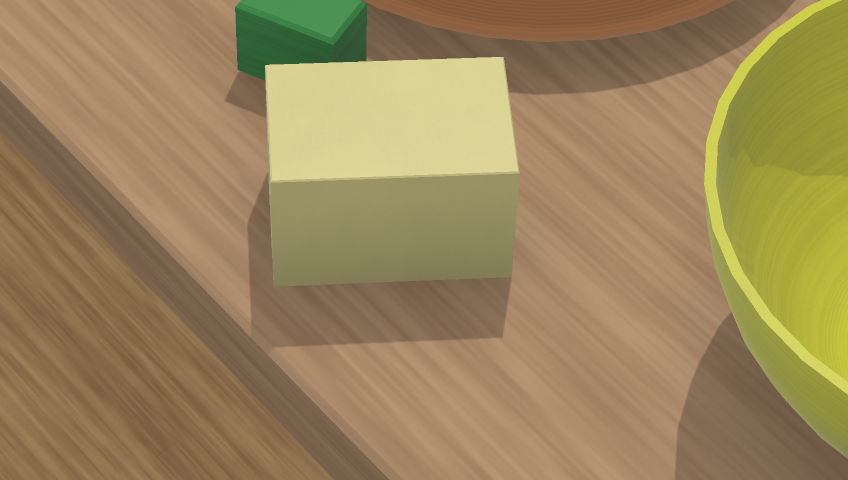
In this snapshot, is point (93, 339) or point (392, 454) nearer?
point (392, 454)

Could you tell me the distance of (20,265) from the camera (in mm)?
1833

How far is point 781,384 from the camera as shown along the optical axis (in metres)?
0.64

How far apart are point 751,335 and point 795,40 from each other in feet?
0.33

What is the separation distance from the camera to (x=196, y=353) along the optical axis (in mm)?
1783

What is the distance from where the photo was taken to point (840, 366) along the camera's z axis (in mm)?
695

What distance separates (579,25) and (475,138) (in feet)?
0.29

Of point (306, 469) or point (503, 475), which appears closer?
point (503, 475)

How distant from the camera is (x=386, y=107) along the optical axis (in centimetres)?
70.5

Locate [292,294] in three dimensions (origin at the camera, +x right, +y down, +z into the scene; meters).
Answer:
(-0.037, 0.015, 0.716)

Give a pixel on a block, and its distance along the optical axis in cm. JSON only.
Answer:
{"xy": [391, 171], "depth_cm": 68.8}

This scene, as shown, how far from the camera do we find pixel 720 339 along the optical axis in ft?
2.33

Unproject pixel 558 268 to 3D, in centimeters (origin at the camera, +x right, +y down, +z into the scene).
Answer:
(3.8, 0.8, 72.5)

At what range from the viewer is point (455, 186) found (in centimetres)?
69.2

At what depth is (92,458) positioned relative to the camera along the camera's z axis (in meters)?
1.72

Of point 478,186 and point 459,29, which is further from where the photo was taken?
point 459,29

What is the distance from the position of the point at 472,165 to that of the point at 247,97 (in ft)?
0.34
